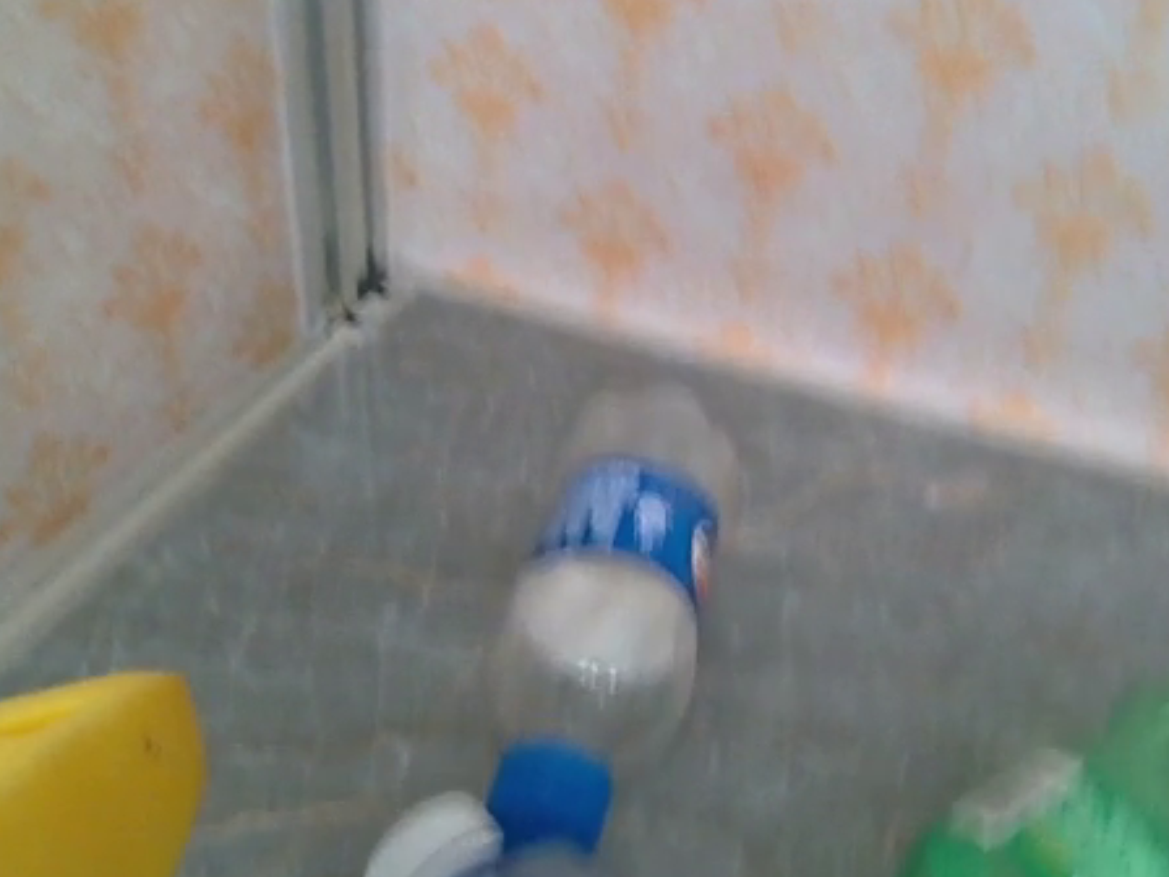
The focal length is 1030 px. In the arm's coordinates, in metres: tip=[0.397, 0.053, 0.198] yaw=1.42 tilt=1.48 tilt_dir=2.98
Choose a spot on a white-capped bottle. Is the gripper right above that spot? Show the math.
White-capped bottle: at (444, 875)
Spot straight below the gripper: below the image
Offset right in the image ≈ -0.036 m
Offset up in the image ≈ 0.072 m
Image right, in the arm's axes = (cos(yaw), sin(yaw)) = (cos(1.42), sin(1.42)) = (0.150, 0.989)
Image up, in the arm's axes = (-sin(yaw), cos(yaw)) = (-0.989, 0.150)
Move = offset right × image right + offset up × image up = -0.036 × (0.150, 0.989) + 0.072 × (-0.989, 0.150) = (-0.077, -0.025) m
New position = tip + move = (0.397, 0.053) + (-0.077, -0.025) = (0.320, 0.028) m
Distance to move = √((-0.077)² + (-0.025)²) = 0.081 m
Lined up (within 0.02 m)? 0.081 ≥ 0.02, so no
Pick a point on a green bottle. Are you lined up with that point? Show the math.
Green bottle: at (1058, 865)
Spot straight below the gripper: below the image
Offset right in the image ≈ 0.100 m
Offset up in the image ≈ 0.075 m
Image right, in the arm's axes = (cos(yaw), sin(yaw)) = (cos(1.42), sin(1.42)) = (0.150, 0.989)
Image up, in the arm's axes = (-sin(yaw), cos(yaw)) = (-0.989, 0.150)
Move = offset right × image right + offset up × image up = 0.100 × (0.150, 0.989) + 0.075 × (-0.989, 0.150) = (-0.059, 0.110) m
New position = tip + move = (0.397, 0.053) + (-0.059, 0.110) = (0.338, 0.163) m
Distance to move = √((-0.059)² + 0.110²) = 0.125 m
Lined up (within 0.02 m)? 0.125 ≥ 0.02, so no
